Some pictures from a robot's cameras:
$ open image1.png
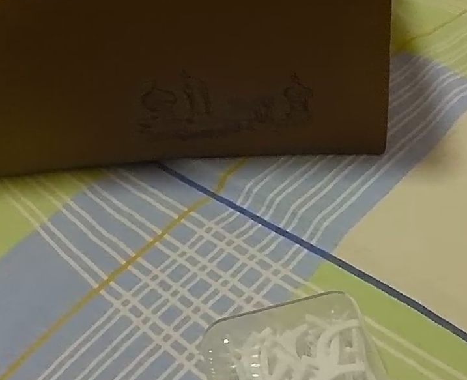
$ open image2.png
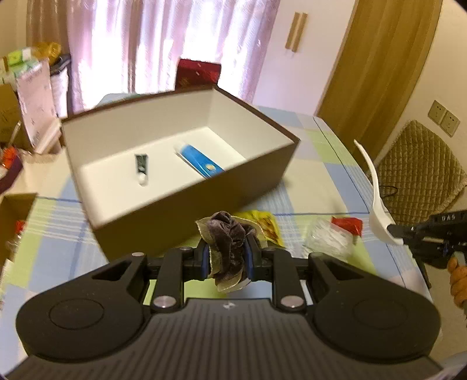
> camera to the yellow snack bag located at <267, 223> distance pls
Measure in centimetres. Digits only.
34.8
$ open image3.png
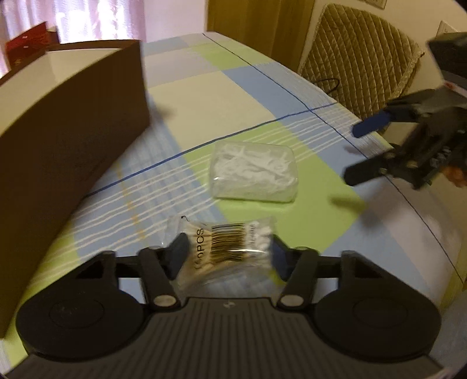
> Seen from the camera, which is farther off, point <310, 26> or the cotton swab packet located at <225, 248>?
point <310, 26>
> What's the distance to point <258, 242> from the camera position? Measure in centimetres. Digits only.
14.7
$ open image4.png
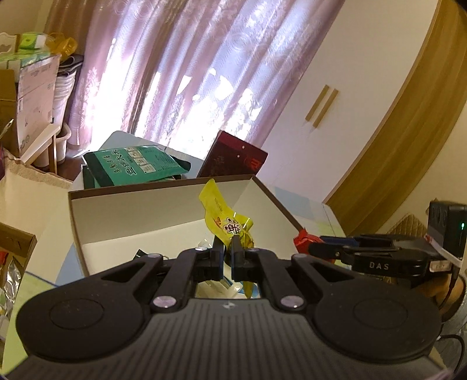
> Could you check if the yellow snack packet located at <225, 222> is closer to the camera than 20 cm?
Yes
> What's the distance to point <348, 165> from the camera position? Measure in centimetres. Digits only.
71.6
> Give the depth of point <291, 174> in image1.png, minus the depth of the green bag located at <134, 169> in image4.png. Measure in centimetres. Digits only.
-16.5
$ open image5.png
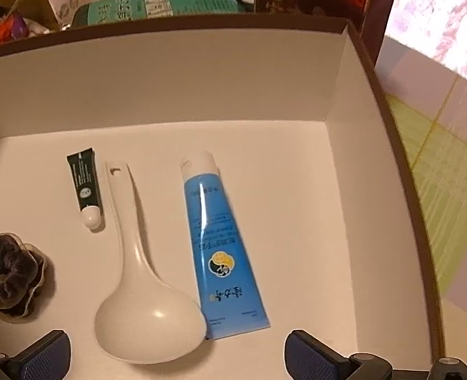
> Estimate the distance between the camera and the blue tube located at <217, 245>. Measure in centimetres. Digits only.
27.5
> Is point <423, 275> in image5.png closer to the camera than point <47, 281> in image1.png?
Yes
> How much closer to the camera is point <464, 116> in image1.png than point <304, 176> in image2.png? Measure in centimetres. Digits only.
21.4
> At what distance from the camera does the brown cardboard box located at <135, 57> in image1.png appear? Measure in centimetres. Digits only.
22.6
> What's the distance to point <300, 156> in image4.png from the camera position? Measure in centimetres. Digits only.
104.6
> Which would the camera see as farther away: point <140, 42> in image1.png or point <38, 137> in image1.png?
point <38, 137> in image1.png
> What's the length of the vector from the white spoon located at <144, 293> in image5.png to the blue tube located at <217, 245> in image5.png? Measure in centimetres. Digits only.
6.2
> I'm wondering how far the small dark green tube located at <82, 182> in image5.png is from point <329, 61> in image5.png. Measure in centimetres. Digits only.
22.4
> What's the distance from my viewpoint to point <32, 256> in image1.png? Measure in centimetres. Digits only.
24.1
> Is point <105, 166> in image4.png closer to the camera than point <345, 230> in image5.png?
No
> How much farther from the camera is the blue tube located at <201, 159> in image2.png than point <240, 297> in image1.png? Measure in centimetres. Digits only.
21.4
